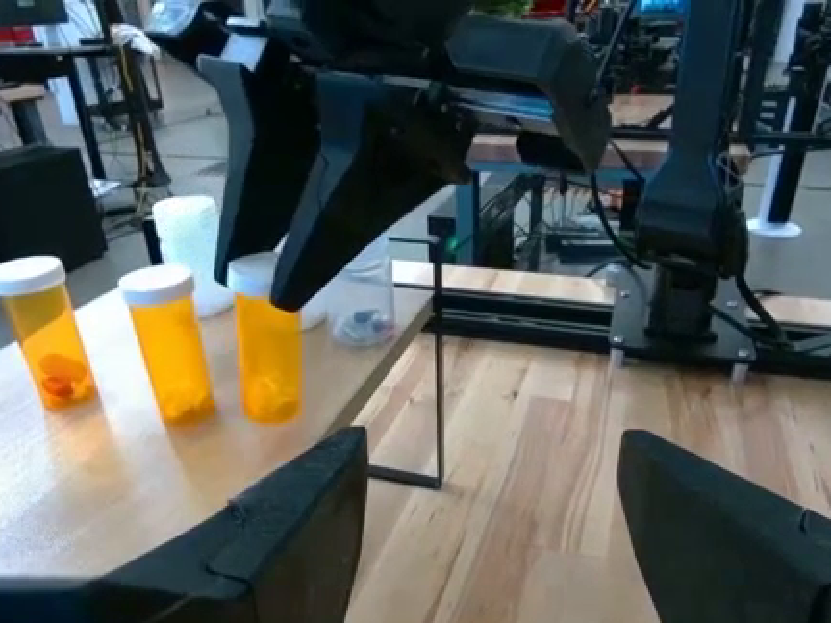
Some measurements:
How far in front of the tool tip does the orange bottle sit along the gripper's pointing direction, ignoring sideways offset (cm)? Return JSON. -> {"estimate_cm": 12.4}
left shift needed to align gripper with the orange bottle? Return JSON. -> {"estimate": true}
